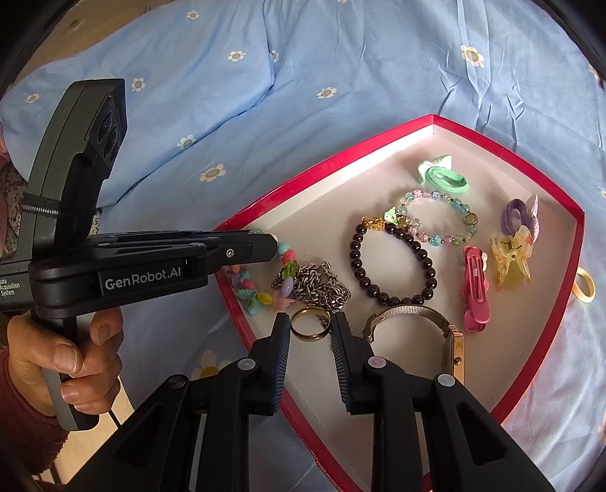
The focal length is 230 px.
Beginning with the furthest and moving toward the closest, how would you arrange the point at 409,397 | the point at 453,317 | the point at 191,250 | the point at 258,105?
the point at 258,105, the point at 453,317, the point at 191,250, the point at 409,397

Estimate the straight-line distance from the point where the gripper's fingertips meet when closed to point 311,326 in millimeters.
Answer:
7

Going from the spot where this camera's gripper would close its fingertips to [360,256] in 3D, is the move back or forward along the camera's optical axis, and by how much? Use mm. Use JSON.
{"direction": "forward", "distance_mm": 25}

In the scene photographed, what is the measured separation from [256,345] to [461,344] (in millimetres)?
96

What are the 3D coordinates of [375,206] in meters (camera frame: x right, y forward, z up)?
(0.054, 0.180, 0.043)

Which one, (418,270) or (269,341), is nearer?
(269,341)

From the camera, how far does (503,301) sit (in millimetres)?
109

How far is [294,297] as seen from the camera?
14.5cm

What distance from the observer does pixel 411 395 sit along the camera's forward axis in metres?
0.064

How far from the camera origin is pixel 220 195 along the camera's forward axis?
0.287m

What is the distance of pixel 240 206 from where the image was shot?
25.0cm

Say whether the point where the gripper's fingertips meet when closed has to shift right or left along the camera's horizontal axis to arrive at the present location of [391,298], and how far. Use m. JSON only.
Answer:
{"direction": "right", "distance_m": 0.048}

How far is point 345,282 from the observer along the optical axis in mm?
148

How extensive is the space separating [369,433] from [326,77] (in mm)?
617

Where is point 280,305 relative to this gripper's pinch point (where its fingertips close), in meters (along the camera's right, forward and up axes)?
(-0.018, 0.013, 0.008)

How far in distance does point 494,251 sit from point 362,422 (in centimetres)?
12.8

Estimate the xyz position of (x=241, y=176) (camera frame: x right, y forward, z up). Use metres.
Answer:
(-0.092, 0.299, 0.115)

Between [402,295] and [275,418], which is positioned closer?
[275,418]

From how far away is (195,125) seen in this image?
457 millimetres

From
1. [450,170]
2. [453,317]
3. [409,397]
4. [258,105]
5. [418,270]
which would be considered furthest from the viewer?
[258,105]

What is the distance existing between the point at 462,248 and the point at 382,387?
12.3 centimetres

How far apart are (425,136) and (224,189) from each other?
268 millimetres

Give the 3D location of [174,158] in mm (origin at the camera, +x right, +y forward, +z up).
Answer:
(-317, 448, 240)

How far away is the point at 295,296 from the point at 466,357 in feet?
0.363

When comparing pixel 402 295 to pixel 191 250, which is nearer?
pixel 191 250

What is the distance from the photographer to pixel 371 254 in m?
0.155

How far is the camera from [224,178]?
31.3 cm
